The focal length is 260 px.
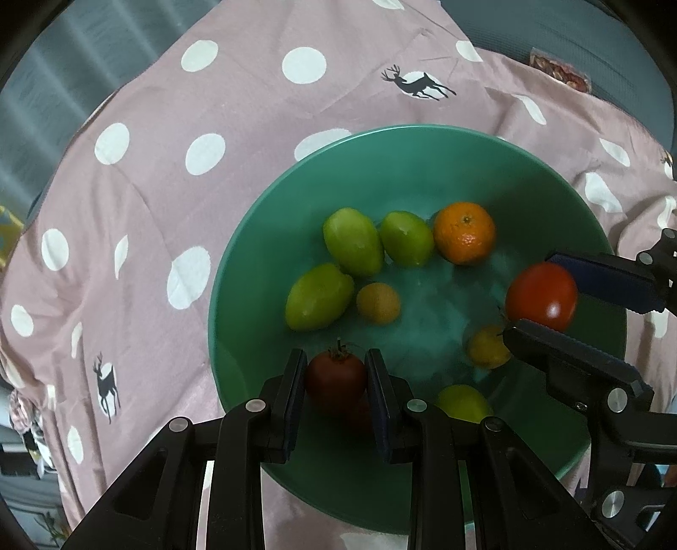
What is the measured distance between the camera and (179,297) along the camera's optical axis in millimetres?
230

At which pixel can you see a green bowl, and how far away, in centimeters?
(271, 236), 15.1 centimeters

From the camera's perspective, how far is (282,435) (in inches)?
2.67

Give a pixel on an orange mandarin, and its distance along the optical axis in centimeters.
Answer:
(464,233), 14.4 centimeters

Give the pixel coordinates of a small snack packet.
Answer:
(558, 73)

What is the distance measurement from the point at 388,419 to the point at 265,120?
1.249ft

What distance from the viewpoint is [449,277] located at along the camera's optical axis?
169 mm

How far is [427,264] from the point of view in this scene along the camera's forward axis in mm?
177

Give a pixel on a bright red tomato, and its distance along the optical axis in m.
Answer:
(542, 296), 0.068 m

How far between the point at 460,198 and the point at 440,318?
8.6 centimetres

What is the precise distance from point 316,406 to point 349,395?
1.7 cm

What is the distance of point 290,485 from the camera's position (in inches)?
2.94

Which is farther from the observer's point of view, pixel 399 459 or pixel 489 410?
pixel 489 410

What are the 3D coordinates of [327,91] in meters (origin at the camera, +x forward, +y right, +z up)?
(0.300, -0.013, 0.288)

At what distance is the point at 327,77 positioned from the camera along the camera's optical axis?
11.54 inches

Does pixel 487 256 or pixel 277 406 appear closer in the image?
pixel 277 406

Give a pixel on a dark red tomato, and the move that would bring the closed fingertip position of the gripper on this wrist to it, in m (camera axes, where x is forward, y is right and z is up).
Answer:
[336, 376], offset (-0.027, 0.000, -0.001)

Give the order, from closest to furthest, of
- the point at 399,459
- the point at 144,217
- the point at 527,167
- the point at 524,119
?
1. the point at 399,459
2. the point at 527,167
3. the point at 524,119
4. the point at 144,217

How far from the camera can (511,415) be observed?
0.11m

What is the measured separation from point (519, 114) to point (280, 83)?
0.34 m

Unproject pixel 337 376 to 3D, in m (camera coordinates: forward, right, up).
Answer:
(0.103, 0.000, -0.036)

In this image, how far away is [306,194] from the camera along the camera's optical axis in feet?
0.51
